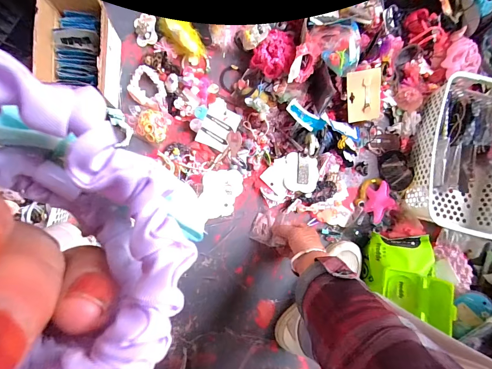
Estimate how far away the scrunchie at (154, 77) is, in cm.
54.4
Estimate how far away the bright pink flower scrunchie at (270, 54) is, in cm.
54.7
